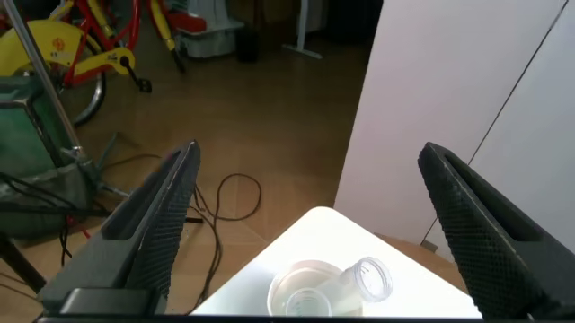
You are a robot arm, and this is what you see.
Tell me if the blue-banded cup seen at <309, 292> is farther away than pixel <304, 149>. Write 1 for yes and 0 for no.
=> 0
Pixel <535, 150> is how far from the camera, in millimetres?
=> Pixel <535, 150> sits about 828 mm away.
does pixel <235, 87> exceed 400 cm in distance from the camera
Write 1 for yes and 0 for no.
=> 0
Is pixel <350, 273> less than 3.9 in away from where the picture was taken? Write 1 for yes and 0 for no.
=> 0
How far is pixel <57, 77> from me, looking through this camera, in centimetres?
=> Its depth is about 177.4 cm.
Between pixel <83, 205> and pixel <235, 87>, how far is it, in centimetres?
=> Looks like 151.9 cm.
